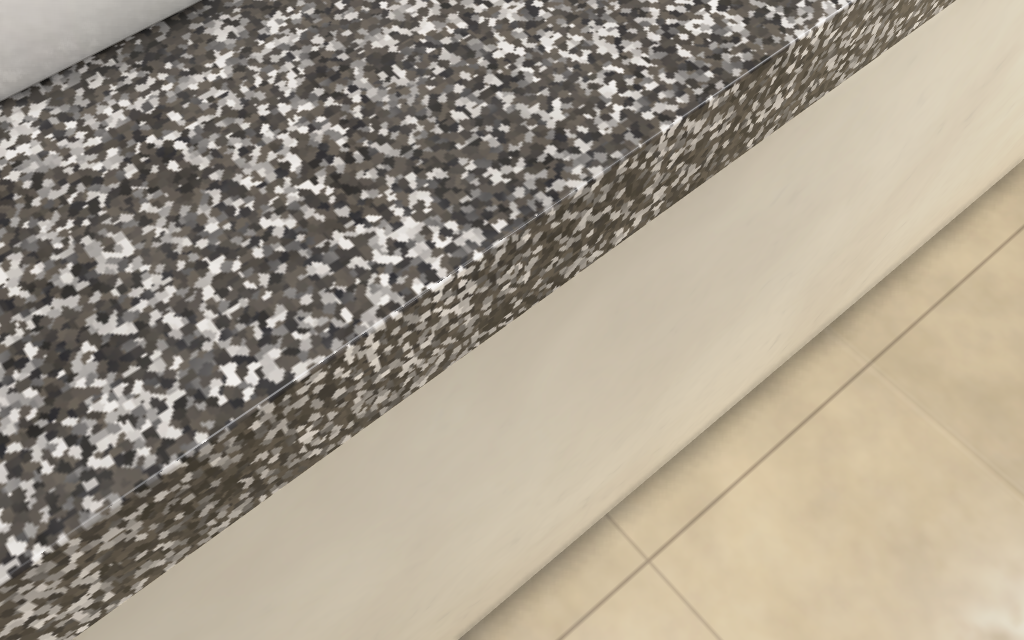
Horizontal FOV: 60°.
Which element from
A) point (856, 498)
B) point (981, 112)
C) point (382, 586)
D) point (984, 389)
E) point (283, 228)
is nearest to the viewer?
point (283, 228)

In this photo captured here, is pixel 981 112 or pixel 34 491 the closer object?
pixel 34 491

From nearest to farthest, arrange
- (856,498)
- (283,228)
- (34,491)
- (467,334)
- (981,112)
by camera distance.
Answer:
(34,491), (283,228), (467,334), (981,112), (856,498)

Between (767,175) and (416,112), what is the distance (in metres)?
0.37

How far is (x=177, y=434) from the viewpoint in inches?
12.23

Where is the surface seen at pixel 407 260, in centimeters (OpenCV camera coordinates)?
(-4.1, -2.3, 34.7)

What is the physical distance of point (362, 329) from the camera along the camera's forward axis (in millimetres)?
331

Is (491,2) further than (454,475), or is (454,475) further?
(454,475)

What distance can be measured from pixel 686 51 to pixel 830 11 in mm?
75

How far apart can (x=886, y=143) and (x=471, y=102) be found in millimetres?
582

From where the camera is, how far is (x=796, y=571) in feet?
3.76

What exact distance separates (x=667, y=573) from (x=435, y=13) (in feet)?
2.96

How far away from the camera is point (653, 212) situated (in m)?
0.43

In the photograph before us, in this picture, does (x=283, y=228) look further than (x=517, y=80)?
No

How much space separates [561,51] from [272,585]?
0.39 metres

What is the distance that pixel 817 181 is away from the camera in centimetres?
76.7

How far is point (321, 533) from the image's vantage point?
570 millimetres

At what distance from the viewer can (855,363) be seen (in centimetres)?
129.6

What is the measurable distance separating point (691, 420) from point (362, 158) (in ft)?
2.74

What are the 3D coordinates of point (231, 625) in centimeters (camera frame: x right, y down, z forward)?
(-18.3, 19.9, 57.6)

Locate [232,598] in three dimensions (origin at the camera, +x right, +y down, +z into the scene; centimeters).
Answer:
(-17.3, 17.3, 54.7)

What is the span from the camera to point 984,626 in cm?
110.9

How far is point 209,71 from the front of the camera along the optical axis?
39.9 centimetres
